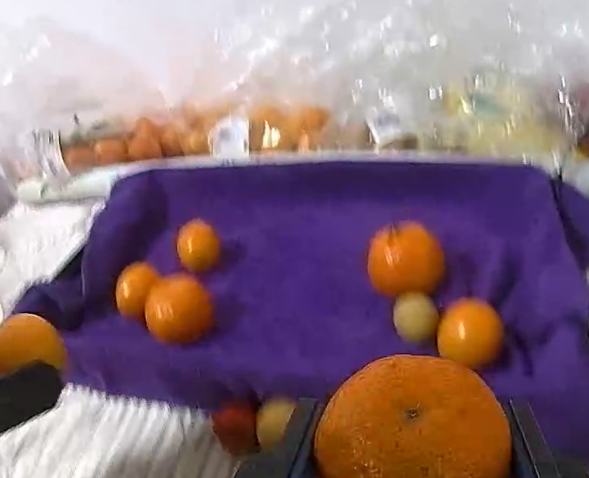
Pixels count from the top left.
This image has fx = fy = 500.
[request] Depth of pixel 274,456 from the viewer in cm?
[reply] 9.3 cm
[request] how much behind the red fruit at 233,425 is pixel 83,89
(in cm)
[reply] 26.6 cm
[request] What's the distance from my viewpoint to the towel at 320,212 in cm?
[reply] 38.5 cm
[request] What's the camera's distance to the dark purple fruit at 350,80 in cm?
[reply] can't see any dark purple fruit
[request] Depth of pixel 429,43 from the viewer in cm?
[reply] 40.8 cm
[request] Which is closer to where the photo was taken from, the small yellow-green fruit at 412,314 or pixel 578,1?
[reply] the small yellow-green fruit at 412,314
